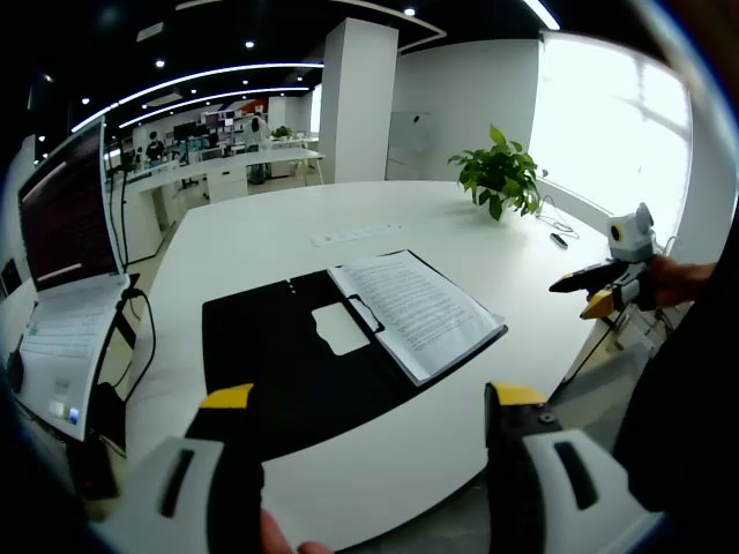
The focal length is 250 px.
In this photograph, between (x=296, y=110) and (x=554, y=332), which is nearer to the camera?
(x=554, y=332)

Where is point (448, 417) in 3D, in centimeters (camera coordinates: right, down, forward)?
(9.7, 17.8, 26.3)

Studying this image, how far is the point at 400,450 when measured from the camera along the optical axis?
8.92 inches

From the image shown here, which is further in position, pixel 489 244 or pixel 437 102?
pixel 437 102

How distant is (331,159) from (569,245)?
2674mm

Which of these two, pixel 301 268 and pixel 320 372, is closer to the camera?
pixel 320 372

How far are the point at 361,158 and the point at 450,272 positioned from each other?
2724 millimetres

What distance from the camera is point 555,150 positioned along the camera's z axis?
164.5 cm

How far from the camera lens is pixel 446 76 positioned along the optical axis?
2.24 m

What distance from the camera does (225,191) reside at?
1.91 metres

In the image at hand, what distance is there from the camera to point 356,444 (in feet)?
0.76

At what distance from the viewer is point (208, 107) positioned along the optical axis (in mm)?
4601

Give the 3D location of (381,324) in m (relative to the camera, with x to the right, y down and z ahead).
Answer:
(0.014, 0.075, 0.383)

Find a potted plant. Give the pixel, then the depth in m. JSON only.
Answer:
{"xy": [499, 173], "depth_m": 0.786}

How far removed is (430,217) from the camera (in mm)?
840

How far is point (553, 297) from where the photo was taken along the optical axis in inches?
19.36

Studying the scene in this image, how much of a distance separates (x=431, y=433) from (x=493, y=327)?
21.5 centimetres

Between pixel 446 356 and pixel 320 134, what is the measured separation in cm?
324.8
